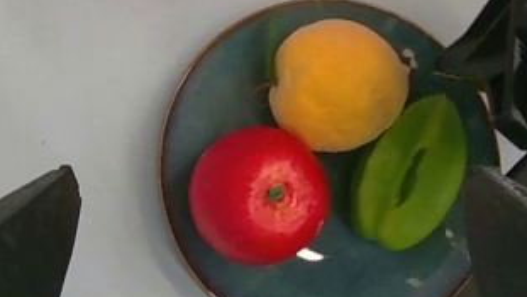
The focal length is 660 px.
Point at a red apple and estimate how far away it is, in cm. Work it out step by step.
Position in the image: (260, 187)
Edges: (210, 147), (308, 246)
Apparent size = √((308 − 210)² + (246 − 147)²) = 139 px
Real size ≈ 7.5 cm
Distance from the camera = focal length × real size ÷ apparent size = 660 × 7.5 ÷ 139 = 35.6 cm
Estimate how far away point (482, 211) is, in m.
0.14
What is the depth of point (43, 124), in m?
0.41
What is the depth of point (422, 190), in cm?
38.9
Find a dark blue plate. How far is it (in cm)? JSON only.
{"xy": [361, 296], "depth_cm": 40.2}
